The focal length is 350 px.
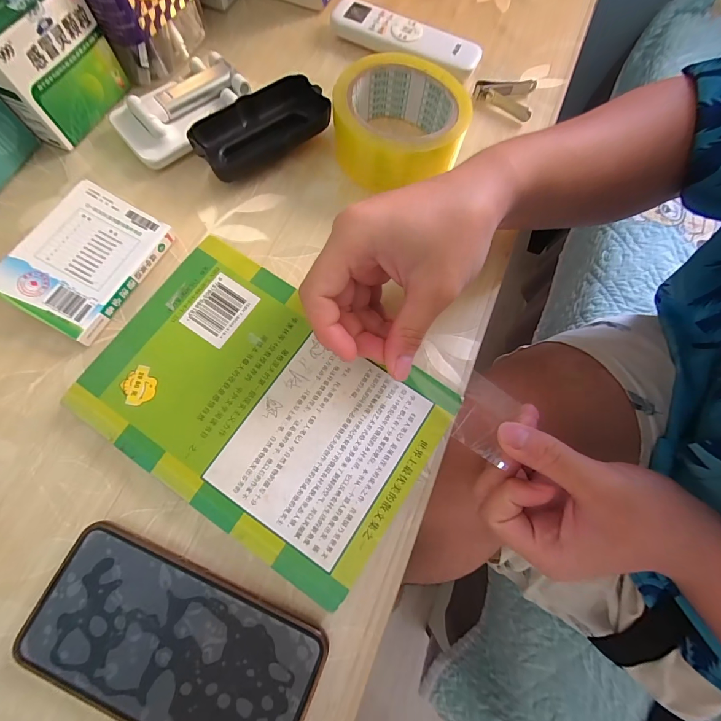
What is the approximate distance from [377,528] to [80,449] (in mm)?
193

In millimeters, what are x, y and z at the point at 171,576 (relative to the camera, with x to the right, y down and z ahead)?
(-105, 120, 193)

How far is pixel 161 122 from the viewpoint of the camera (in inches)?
10.74

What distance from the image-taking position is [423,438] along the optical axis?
0.216 meters

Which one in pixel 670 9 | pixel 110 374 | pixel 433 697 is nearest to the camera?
pixel 110 374

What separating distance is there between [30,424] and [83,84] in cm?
26.4

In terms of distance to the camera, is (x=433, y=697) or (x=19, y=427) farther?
(x=433, y=697)

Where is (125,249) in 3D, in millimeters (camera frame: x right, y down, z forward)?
(-167, -79, 248)

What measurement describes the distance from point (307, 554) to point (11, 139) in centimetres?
37.3

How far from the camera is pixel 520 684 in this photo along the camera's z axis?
40.0cm

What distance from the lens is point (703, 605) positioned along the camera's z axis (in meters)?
0.192

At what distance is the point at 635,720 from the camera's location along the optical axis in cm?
37.7

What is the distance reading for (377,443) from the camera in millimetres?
214

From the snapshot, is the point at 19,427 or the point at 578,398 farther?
the point at 578,398

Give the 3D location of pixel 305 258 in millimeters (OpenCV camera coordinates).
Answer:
(-42, -78, 269)

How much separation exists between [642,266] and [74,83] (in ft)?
2.356

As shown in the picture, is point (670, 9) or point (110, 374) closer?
point (110, 374)

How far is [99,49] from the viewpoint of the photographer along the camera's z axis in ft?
0.900

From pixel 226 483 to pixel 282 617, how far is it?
79 mm

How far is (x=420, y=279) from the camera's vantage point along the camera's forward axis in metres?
0.182

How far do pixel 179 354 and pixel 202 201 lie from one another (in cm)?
13.6

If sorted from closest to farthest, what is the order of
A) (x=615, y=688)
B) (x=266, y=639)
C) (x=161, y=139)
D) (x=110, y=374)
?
(x=266, y=639)
(x=110, y=374)
(x=161, y=139)
(x=615, y=688)

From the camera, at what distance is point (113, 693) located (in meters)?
0.177
